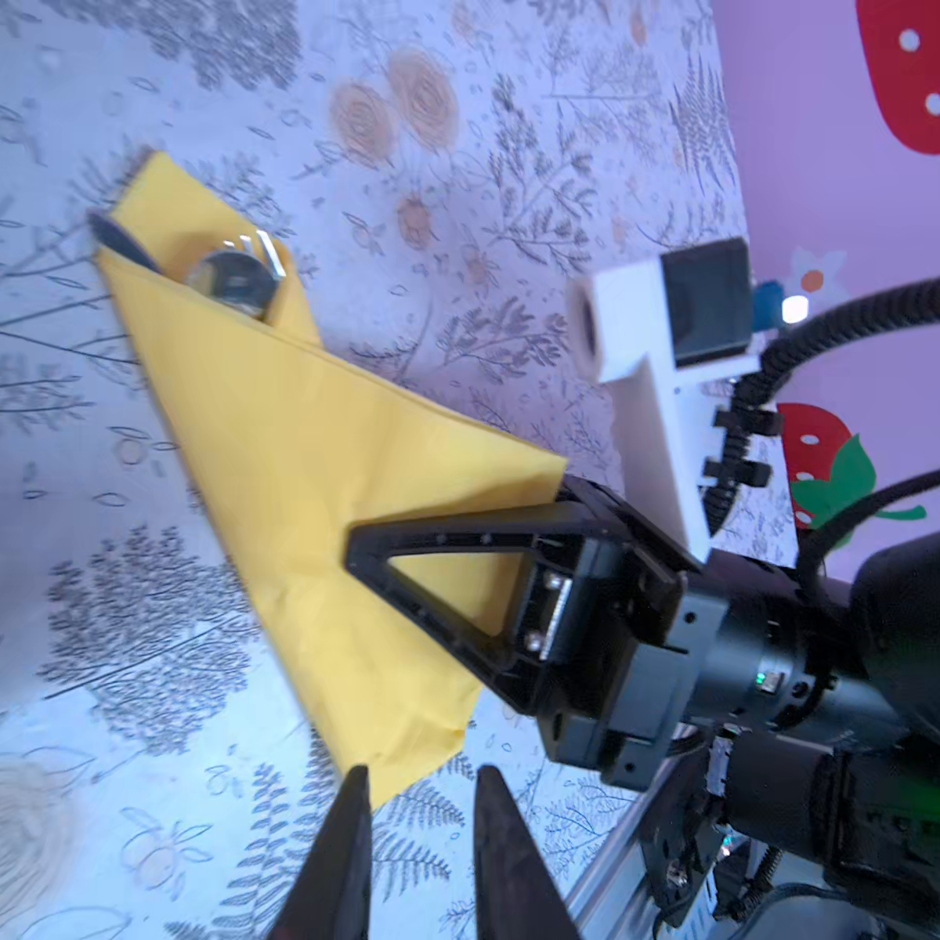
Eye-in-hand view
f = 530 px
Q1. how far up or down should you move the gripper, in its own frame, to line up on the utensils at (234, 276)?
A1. Up 71 mm

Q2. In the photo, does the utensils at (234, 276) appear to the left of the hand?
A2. Yes

